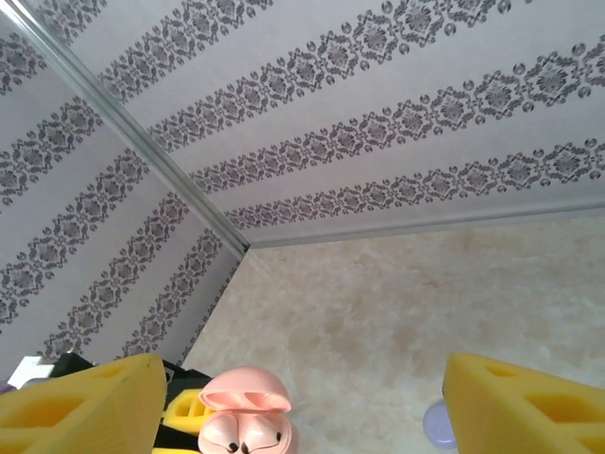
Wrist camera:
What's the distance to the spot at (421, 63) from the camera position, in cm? It's 49.5 centimetres away.
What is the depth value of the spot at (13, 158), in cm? Estimated at 66.2 centimetres.
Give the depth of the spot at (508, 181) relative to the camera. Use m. Estimated at 0.576 metres.
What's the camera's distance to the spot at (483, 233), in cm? Roughly 60.7 centimetres.
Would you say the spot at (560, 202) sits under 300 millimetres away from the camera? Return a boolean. false
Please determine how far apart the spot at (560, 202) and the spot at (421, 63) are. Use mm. About 305 millimetres, straight-line.
